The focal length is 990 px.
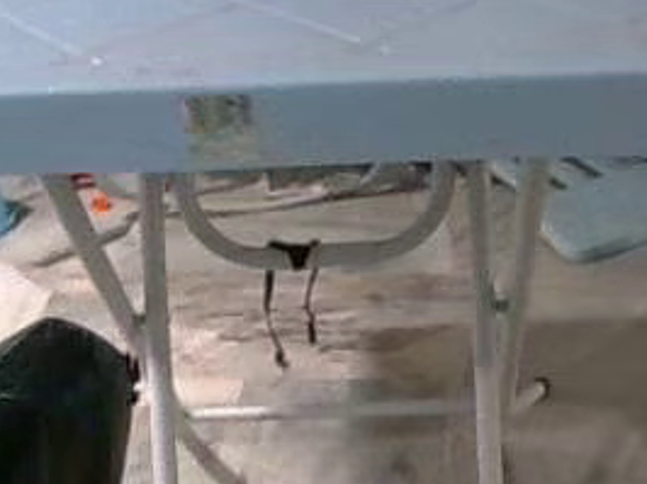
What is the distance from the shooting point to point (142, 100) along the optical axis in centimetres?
45.4

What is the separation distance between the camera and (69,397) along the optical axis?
8.4cm

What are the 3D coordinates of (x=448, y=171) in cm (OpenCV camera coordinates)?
(12.0, -6.5, 95.8)

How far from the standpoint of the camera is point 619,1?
0.510 m

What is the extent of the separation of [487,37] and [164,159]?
160 millimetres

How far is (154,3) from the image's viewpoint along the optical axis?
550mm

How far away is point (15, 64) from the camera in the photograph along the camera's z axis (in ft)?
1.580

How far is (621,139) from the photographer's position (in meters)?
0.457

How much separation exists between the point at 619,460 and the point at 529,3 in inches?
34.76

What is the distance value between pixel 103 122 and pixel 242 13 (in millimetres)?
107

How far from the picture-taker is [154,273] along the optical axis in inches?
38.51

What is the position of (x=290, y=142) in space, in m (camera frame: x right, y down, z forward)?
(-0.015, -0.044, 0.459)

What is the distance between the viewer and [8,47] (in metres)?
0.506

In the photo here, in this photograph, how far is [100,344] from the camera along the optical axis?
9.8cm

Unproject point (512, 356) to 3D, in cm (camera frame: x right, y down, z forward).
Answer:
(19.2, 11.7, 99.5)
